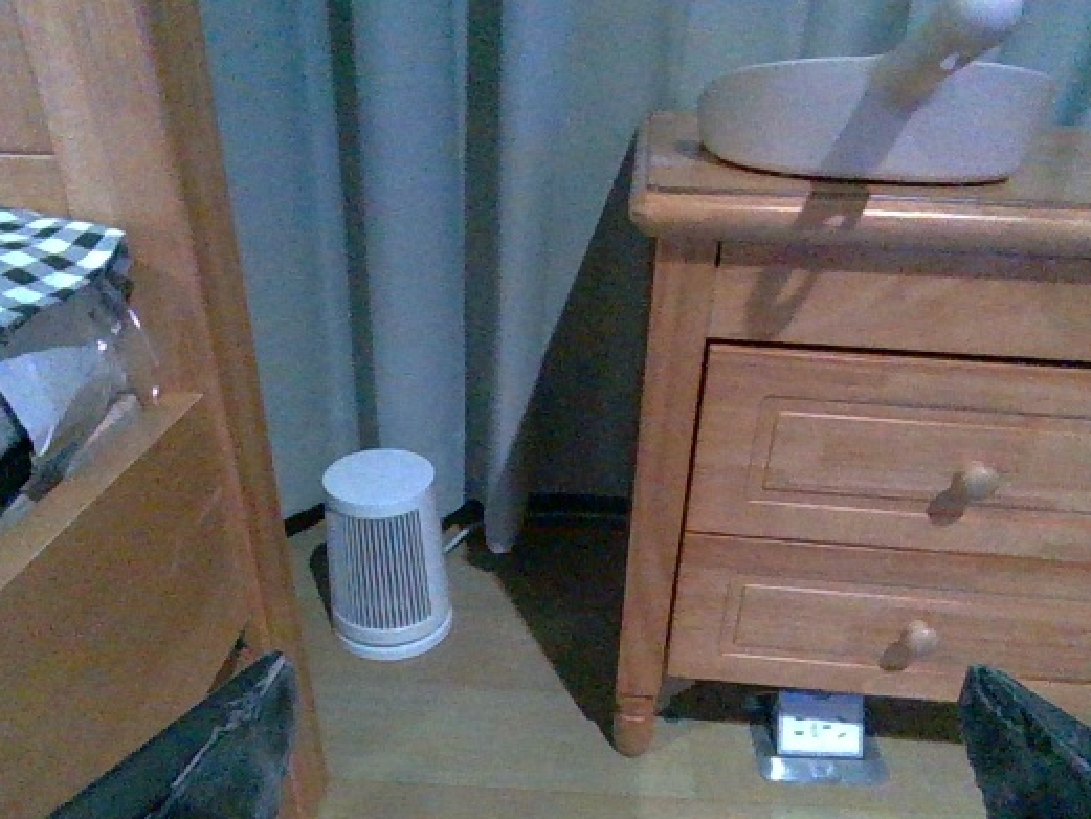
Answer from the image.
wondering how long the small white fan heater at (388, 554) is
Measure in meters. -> 0.221
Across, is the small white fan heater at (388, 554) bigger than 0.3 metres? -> no
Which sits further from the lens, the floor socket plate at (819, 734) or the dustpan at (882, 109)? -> floor socket plate
